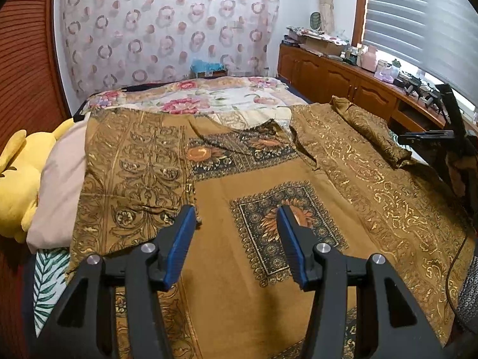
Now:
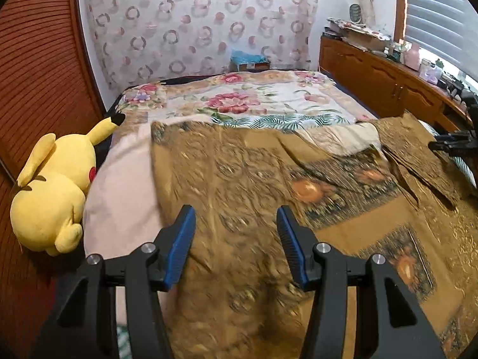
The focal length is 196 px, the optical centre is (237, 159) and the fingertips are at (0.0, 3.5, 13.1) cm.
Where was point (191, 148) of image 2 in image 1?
[115, 123]
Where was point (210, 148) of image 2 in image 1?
[129, 125]
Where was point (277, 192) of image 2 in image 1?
[172, 153]
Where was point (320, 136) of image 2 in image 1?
[228, 117]
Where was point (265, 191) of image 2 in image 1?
[164, 152]
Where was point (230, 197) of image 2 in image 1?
[133, 153]
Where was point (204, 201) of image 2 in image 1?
[112, 151]
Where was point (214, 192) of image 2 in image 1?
[122, 148]
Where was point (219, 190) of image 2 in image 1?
[126, 147]
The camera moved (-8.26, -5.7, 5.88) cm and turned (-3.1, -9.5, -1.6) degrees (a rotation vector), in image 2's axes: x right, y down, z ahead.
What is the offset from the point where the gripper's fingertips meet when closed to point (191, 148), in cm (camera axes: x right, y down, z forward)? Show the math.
Match in image 1: (115, 123)
Lens distortion: too large to triangulate
Depth by eye ≈ 20.1 cm
Right of the camera = (x - centre x) * depth / focal length = (191 - 237) * 20.1 / 196 = -4.7 cm
Down from the camera = (y - centre y) * depth / focal length = (148 - 159) * 20.1 / 196 = -1.1 cm
Offset = (right, down, depth) - fingertips = (-4.7, -1.1, 20.1) - (0.0, 3.5, 13.1) = (-4.7, -4.6, 7.0) cm
Between the fingers? no
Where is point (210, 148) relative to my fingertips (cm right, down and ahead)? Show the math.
Match in image 1: (129, 125)
Lens distortion: too large to triangulate
Depth by eye ≈ 21.5 cm
Right of the camera = (x - centre x) * depth / focal length = (210 - 237) * 21.5 / 196 = -3.0 cm
Down from the camera = (y - centre y) * depth / focal length = (148 - 159) * 21.5 / 196 = -1.2 cm
Offset = (right, down, depth) - fingertips = (-3.0, -1.2, 21.5) - (0.0, 3.5, 13.1) = (-3.0, -4.7, 8.4) cm
Between the fingers? no
